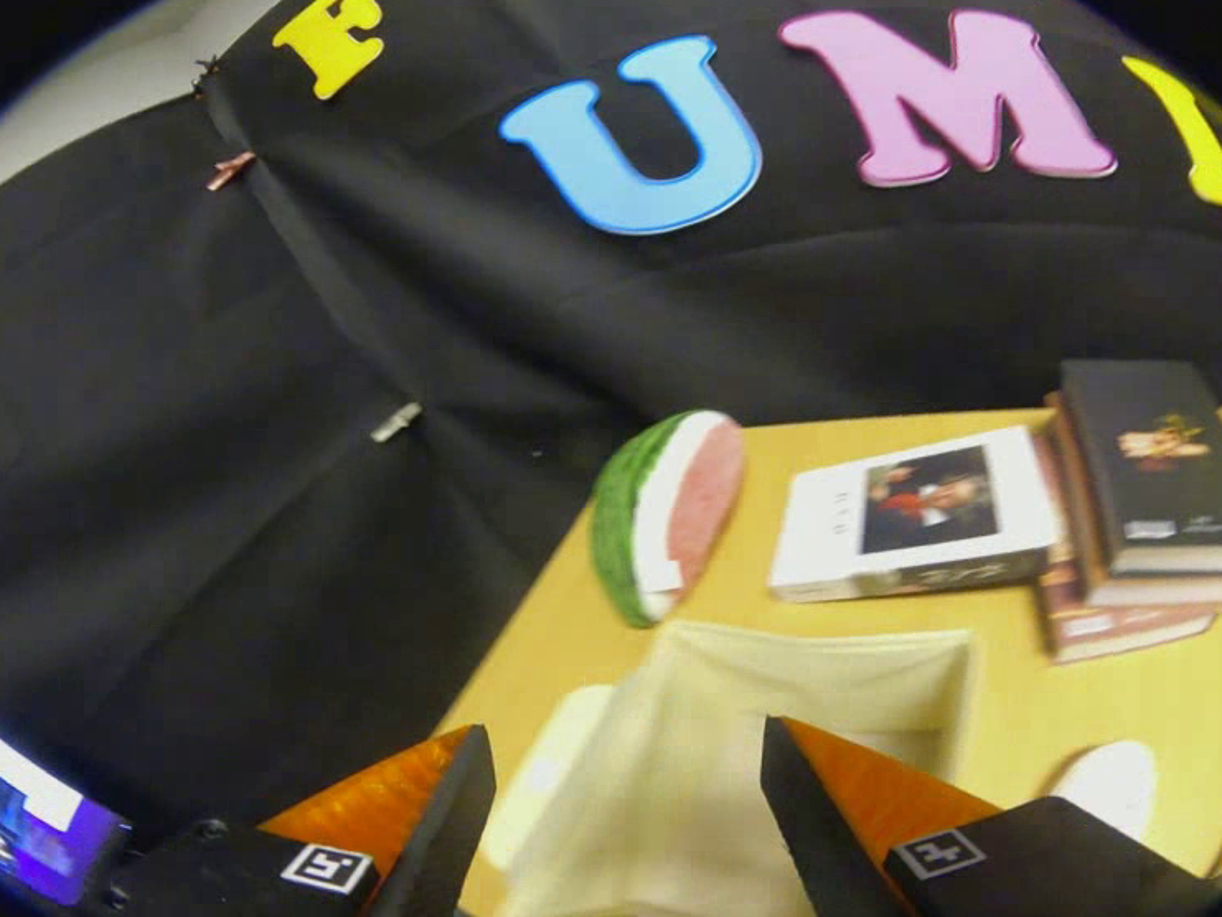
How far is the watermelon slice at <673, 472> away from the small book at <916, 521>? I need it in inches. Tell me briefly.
The distance from the watermelon slice at <673, 472> to the small book at <916, 521> is 10.3 inches.
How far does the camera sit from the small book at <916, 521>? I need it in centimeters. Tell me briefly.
The small book at <916, 521> has a depth from the camera of 45.2 centimeters.
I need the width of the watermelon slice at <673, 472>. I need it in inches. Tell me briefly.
For the watermelon slice at <673, 472>, the width is 5.9 inches.
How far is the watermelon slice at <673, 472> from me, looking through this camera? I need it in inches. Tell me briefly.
Measured from the camera, the watermelon slice at <673, 472> is 22.9 inches away.
